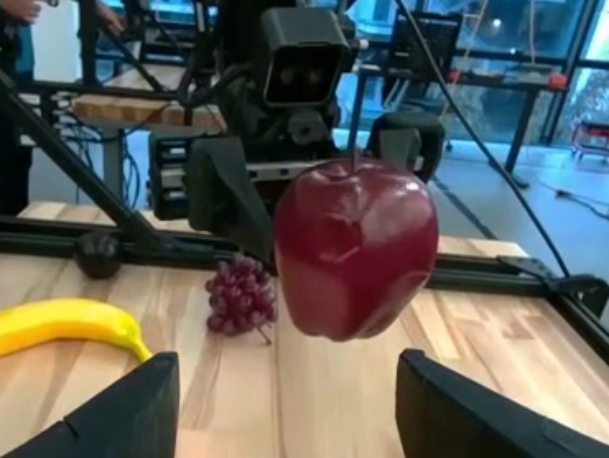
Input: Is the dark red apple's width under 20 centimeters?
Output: Yep
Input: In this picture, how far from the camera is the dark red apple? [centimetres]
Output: 23.4
